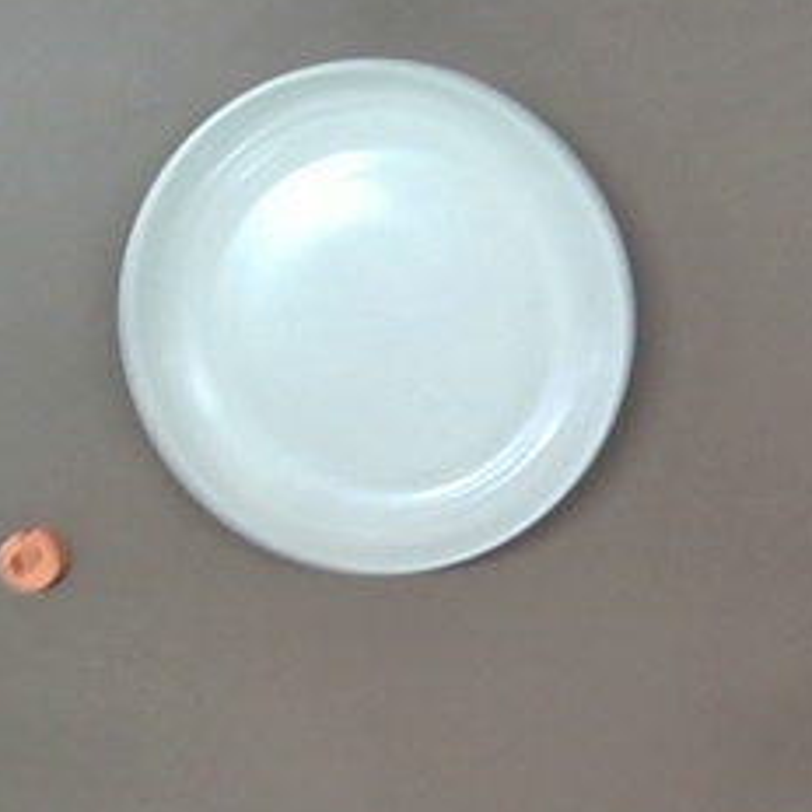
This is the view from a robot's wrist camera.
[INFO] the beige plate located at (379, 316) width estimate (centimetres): 20.2
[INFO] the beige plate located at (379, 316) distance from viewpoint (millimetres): 548
